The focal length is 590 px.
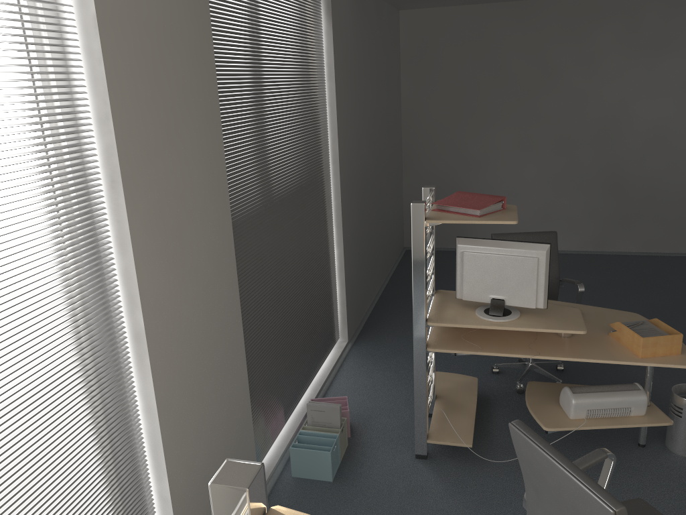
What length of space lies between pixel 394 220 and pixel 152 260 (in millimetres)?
5234

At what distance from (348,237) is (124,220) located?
122 inches

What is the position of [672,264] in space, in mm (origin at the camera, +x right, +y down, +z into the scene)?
(3793, 81, 6843)

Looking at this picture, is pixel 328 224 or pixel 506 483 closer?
pixel 506 483

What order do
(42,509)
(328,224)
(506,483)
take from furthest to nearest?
(328,224) > (506,483) > (42,509)

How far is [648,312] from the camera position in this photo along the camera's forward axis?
5.55 meters

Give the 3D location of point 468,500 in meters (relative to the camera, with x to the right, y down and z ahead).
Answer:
(0.68, 1.31, 3.21)

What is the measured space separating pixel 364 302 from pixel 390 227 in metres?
1.55

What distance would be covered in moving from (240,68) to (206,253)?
41.6 inches

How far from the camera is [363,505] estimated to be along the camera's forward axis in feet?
10.5

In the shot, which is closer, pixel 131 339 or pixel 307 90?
pixel 131 339

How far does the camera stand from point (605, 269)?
6800 mm

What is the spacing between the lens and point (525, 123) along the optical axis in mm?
7173

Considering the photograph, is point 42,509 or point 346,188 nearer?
point 42,509

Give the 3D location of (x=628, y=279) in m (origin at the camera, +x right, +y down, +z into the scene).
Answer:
(3.08, 0.24, 6.42)

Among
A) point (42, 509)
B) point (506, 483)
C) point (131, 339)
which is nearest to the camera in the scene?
point (42, 509)

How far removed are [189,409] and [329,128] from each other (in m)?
2.75

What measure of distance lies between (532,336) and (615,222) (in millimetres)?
4484

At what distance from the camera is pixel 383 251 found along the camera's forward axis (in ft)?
21.6

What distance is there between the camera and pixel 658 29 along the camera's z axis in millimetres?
6551

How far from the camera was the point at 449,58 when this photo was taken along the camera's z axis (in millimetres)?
7178

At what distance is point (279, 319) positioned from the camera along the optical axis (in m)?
3.70

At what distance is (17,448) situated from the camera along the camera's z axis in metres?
1.69
